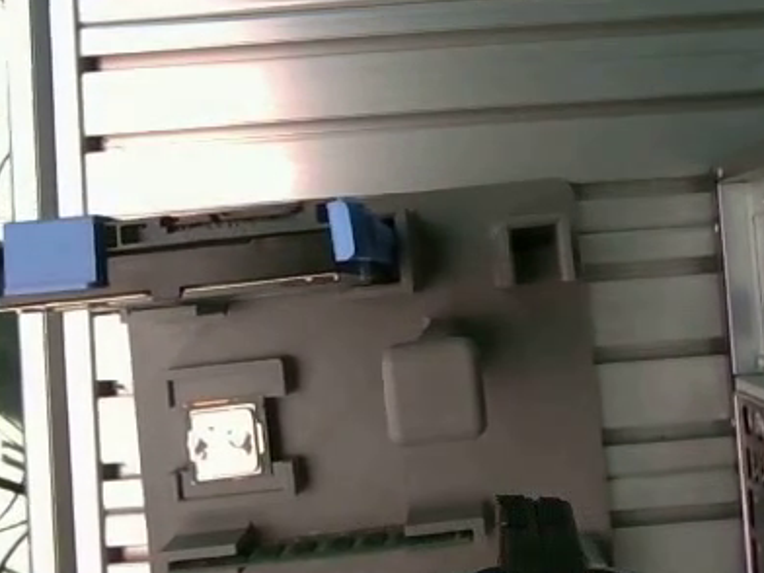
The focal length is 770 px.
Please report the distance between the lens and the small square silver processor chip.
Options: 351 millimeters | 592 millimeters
351 millimeters

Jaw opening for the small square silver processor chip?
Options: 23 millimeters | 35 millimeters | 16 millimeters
35 millimeters

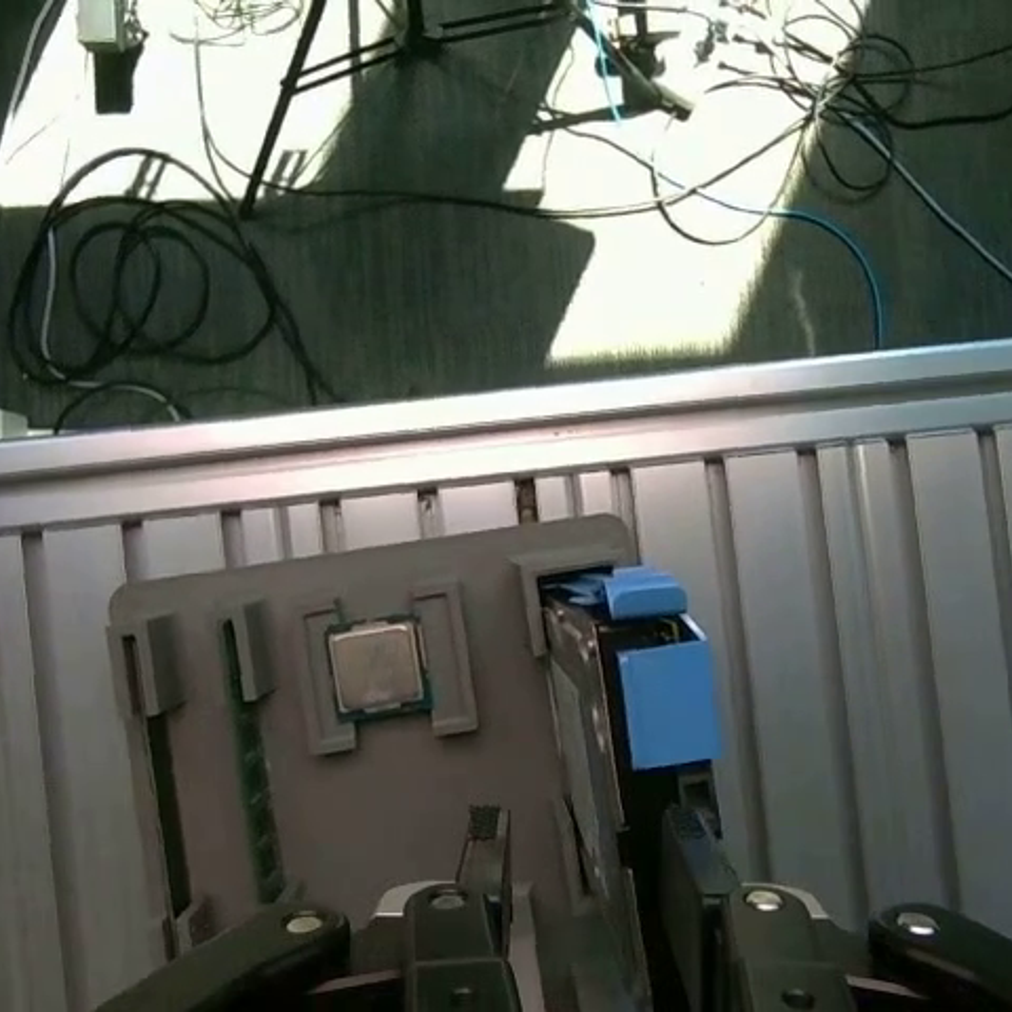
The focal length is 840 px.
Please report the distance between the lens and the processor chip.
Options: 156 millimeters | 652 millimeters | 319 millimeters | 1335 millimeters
319 millimeters

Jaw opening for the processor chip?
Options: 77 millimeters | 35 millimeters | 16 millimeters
35 millimeters

